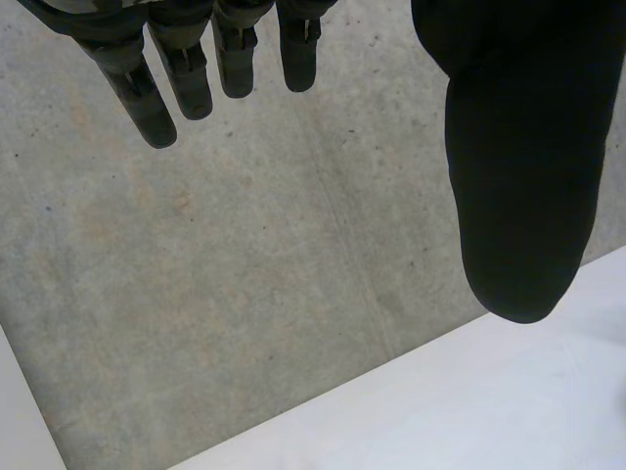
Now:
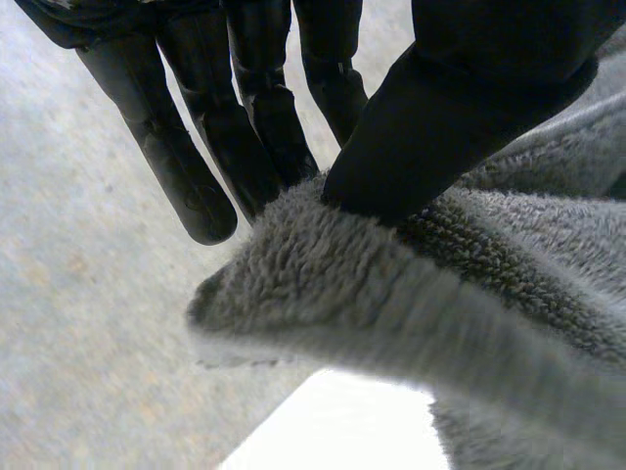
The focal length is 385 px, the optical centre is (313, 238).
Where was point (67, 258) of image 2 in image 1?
[174, 191]
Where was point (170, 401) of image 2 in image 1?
[227, 353]
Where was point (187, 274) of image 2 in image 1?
[277, 240]
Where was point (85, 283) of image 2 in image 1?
[183, 219]
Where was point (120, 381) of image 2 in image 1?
[189, 320]
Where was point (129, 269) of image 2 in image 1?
[226, 218]
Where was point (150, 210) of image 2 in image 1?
[261, 166]
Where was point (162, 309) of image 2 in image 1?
[245, 266]
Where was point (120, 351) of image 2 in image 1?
[197, 292]
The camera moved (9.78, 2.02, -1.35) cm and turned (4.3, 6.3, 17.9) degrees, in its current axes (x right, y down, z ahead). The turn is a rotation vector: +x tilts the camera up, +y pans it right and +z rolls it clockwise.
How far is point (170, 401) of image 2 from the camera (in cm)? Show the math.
Same point in image 1: (227, 353)
Lens distortion: small
With the camera's turn undone = (227, 353) rotated by (-4.3, -6.3, -17.9) degrees = (226, 417)
Shift in x = 226 - 170 = 56 px
Pixels from centre = 226 - 313 = -87 px
Depth = (focal length × move right - pixels from centre × move ahead) / shift = (385 × 9.78 - (-87) × (-1.35)) / 56 = (3765.3 - 117.45) / 56 = 3647.85 / 56 = 65.1 cm
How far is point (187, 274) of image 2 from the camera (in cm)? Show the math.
Same point in image 1: (277, 240)
Lens distortion: small
With the camera's turn undone = (277, 240) rotated by (-4.3, -6.3, -17.9) degrees = (241, 287)
Shift in x = 241 - 187 = 54 px
Pixels from centre = 241 - 313 = -72 px
Depth = (focal length × move right - pixels from centre × move ahead) / shift = (385 × 9.78 - (-72) × (-1.35)) / 54 = (3765.3 - 97.2) / 54 = 3668.1 / 54 = 67.9 cm
